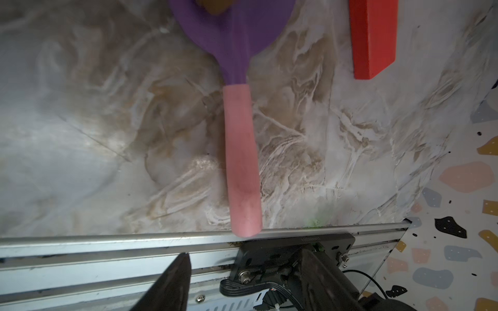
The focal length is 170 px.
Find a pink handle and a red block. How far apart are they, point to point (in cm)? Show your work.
Pink handle: at (242, 169), depth ≈ 11.7 cm
Red block: at (372, 14), depth ≈ 12.1 cm
Offset across the image ≈ 13.5 cm
Depth offset = 12.1 − 11.7 = 0.4 cm
Distance = √(offset across the image² + depth offset²) = √(13.5² + 0.4²) = 13.5 cm
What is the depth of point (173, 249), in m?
0.151
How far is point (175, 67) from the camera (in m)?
0.099
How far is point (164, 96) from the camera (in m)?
0.103
